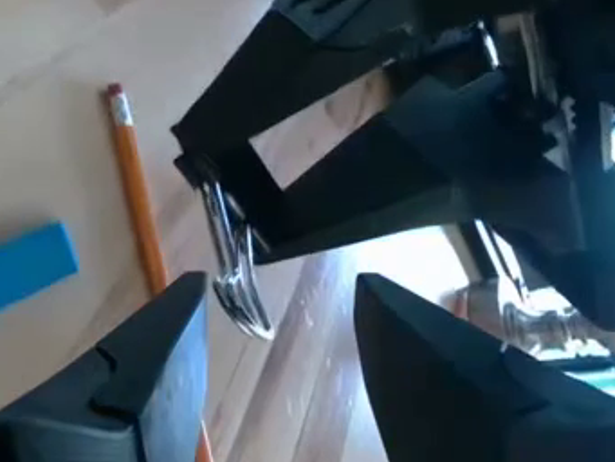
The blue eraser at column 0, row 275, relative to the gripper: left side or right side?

Left

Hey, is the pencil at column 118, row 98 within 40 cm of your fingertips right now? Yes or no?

Yes

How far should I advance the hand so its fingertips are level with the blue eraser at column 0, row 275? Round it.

0.07 m

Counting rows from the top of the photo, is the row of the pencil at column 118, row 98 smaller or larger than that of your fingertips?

Smaller

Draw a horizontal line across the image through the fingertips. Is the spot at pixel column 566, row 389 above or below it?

Below

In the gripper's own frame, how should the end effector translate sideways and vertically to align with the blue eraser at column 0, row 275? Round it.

0.08 m left, 0.03 m down

